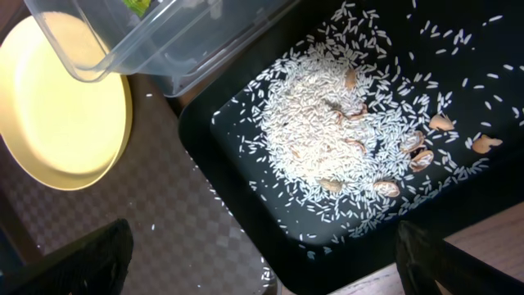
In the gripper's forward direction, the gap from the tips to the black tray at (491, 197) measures 8 centimetres.
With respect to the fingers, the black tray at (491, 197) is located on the right.
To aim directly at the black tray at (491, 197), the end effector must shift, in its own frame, down.
